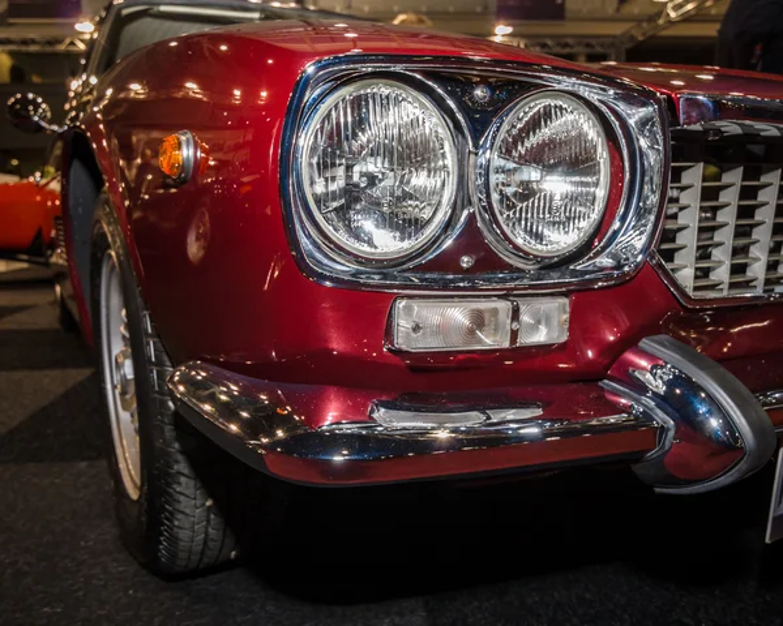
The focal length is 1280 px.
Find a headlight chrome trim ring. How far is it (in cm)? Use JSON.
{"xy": [452, 97], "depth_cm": 132.2}
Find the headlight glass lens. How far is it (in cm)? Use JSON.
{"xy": [379, 170], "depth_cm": 131.2}
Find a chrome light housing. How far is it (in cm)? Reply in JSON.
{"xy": [461, 178], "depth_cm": 133.0}
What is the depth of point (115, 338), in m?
1.931
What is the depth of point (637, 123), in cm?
140.5
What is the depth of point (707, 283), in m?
1.542
